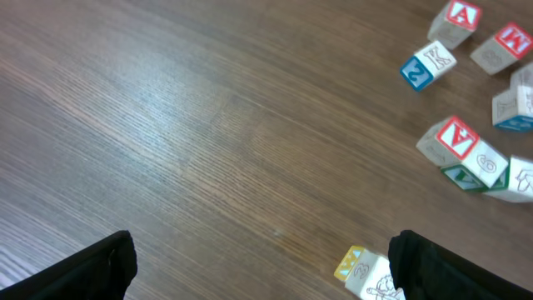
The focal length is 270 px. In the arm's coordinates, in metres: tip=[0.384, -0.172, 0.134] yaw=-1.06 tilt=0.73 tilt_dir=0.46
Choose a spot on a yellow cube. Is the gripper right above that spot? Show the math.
Yellow cube: pixel (351, 258)
Going straight down, the gripper lands at: (257, 233)
Gap right in the image ~ 0.075 m
Gap up in the image ~ -0.019 m
Image right, in the arm's axes = (cos(yaw), sin(yaw)) = (cos(-1.06), sin(-1.06)) = (0.489, -0.872)
Image up, in the arm's axes = (-sin(yaw), cos(yaw)) = (0.872, 0.489)
Move = gap right * image right + gap up * image up = 0.075 * (0.489, -0.872) + (-0.019) * (0.872, 0.489) = (0.020, -0.075) m
New position = tip + move = (0.384, -0.172) + (0.020, -0.075) = (0.404, -0.247) m
Length of the move = sqrt(0.020**2 + (-0.075)**2) = 0.078 m
Lined up (within 0.02 m)? 0.078 >= 0.02, so no
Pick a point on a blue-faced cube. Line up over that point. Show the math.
Blue-faced cube: pixel (431, 62)
Going straight down, the gripper lands at: (257, 233)
Gap right in the image ~ 0.160 m
Gap up in the image ~ 0.155 m
Image right, in the arm's axes = (cos(yaw), sin(yaw)) = (cos(-1.06), sin(-1.06)) = (0.489, -0.872)
Image up, in the arm's axes = (-sin(yaw), cos(yaw)) = (0.872, 0.489)
Move = gap right * image right + gap up * image up = 0.160 * (0.489, -0.872) + 0.155 * (0.872, 0.489) = (0.213, -0.064) m
New position = tip + move = (0.384, -0.172) + (0.213, -0.064) = (0.597, -0.236) m
Length of the move = sqrt(0.213**2 + (-0.064)**2) = 0.222 m
Already lined up (within 0.02 m)? 0.222 >= 0.02, so no
